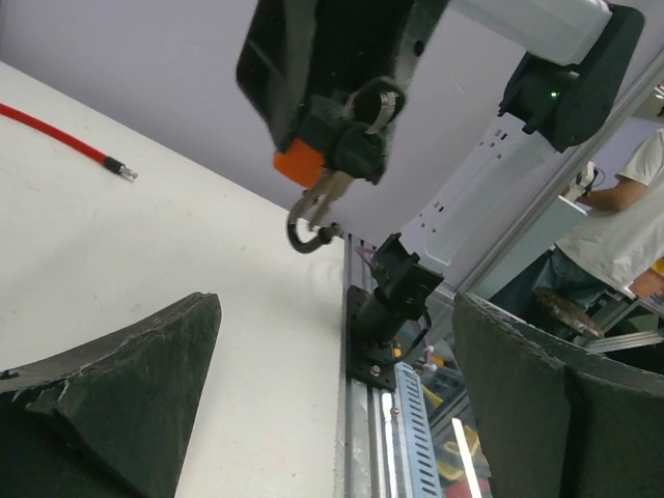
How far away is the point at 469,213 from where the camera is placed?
47.6cm

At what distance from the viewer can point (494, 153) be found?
452 millimetres

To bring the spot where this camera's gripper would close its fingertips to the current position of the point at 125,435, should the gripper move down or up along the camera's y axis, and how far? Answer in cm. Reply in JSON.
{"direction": "down", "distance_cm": 2.1}

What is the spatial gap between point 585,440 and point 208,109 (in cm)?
78.3

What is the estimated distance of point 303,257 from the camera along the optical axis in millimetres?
668

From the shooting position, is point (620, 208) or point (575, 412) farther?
point (620, 208)

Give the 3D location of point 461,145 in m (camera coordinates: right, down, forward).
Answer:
(0.240, -0.200, 0.756)

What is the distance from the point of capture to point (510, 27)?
353 mm

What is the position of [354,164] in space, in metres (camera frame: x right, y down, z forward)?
(0.011, -0.044, 0.201)

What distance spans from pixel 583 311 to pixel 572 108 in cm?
178.5

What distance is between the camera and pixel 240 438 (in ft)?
1.16

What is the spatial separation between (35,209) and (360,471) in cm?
44.5

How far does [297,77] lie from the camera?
190 millimetres

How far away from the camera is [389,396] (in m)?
0.50

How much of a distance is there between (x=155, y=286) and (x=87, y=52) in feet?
1.71

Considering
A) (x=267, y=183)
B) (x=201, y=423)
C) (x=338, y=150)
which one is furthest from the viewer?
(x=267, y=183)

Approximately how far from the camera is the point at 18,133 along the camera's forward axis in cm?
54.0

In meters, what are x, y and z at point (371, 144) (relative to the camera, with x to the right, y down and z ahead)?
(0.020, -0.054, 0.202)

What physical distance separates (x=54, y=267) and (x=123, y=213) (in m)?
0.14

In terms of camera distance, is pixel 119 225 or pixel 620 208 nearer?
pixel 119 225

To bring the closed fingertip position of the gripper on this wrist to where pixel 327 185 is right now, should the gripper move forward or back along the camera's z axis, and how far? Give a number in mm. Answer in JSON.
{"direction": "forward", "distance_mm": 60}

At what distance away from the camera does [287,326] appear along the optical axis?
0.51 meters

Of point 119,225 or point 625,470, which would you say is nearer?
point 625,470

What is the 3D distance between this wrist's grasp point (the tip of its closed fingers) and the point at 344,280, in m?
0.53

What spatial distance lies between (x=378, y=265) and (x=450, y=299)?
36.2 centimetres

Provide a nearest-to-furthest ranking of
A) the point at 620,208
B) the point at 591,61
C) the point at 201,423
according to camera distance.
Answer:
the point at 201,423
the point at 591,61
the point at 620,208

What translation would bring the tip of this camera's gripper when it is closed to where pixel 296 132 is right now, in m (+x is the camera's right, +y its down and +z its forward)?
(-0.017, -0.074, 0.038)
